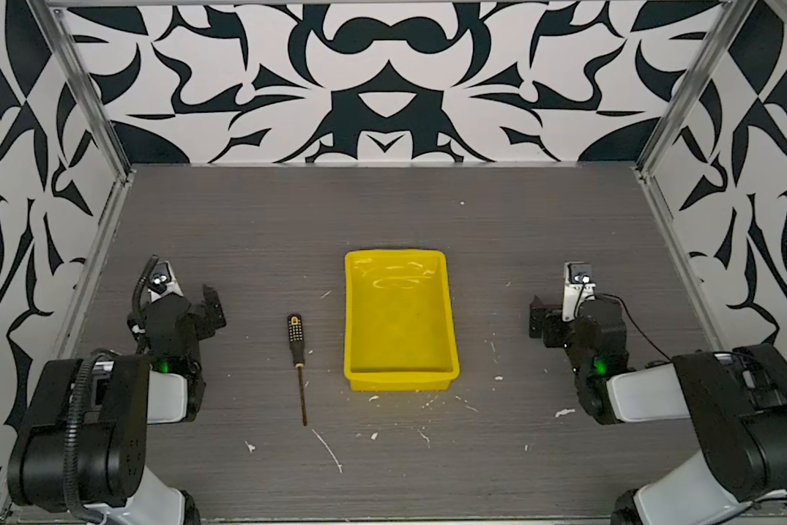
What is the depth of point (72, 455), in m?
0.43
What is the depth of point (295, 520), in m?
0.78
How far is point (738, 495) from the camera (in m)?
0.47
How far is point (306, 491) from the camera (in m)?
0.82
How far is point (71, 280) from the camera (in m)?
1.09
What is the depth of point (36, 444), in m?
0.46
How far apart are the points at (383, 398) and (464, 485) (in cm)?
17.5
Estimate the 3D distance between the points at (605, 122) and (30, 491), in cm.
117.6
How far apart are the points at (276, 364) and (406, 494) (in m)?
0.30
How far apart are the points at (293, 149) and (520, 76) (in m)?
0.51
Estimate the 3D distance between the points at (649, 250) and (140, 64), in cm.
109.0
